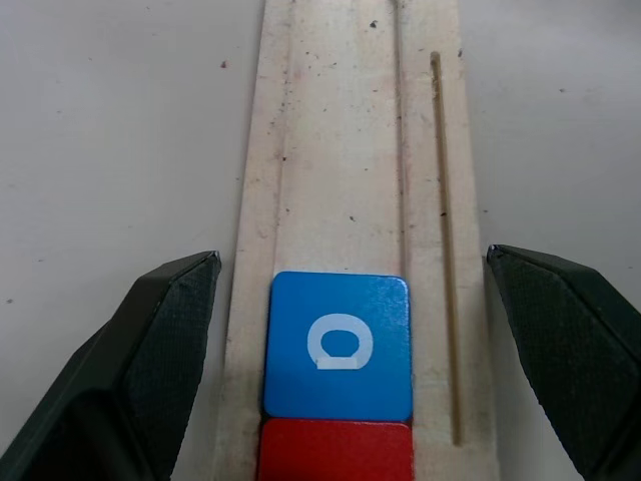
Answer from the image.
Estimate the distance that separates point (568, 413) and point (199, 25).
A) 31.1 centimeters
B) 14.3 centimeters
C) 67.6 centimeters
B)
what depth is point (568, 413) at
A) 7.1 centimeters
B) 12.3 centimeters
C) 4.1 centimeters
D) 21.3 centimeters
A)
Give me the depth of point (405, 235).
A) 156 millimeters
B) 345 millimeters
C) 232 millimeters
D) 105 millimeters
D)
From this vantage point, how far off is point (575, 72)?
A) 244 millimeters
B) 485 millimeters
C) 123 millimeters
C)
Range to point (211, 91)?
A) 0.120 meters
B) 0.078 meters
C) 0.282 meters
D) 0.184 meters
A)
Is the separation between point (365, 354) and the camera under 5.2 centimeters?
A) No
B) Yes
A)
